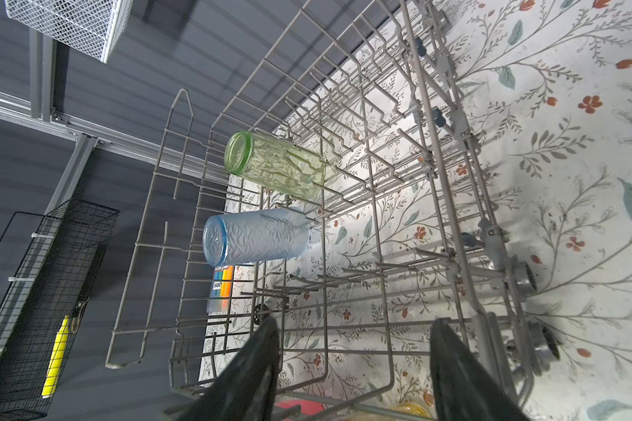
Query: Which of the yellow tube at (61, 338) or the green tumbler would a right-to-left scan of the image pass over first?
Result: the green tumbler
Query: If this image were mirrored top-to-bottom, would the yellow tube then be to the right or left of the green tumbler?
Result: left
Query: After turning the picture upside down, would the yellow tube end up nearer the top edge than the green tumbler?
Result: yes
